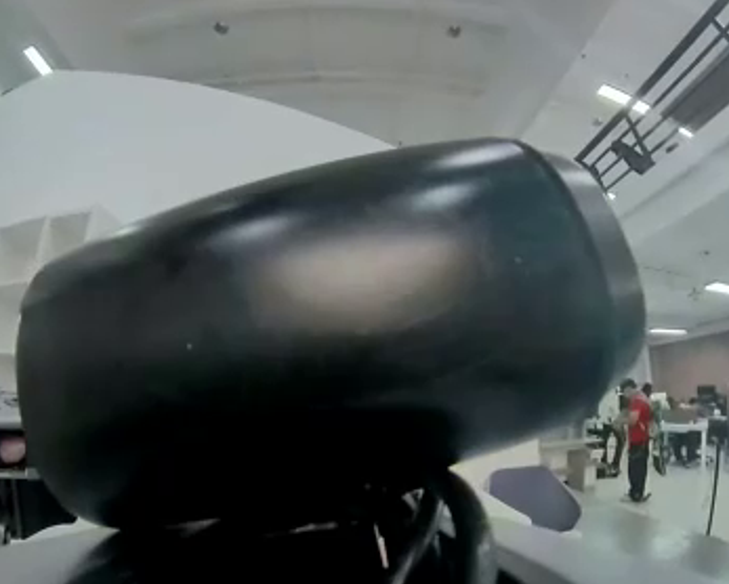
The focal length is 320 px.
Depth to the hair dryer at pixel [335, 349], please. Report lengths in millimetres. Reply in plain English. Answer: It's 60 millimeters away.
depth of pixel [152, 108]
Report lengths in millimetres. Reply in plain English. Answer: Around 1599 millimeters.
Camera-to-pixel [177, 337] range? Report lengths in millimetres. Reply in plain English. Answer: Depth: 56 millimeters.
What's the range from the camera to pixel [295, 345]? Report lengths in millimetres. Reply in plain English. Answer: Looks like 59 millimeters.
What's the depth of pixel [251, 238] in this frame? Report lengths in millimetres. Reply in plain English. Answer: Somewhere near 63 millimeters.
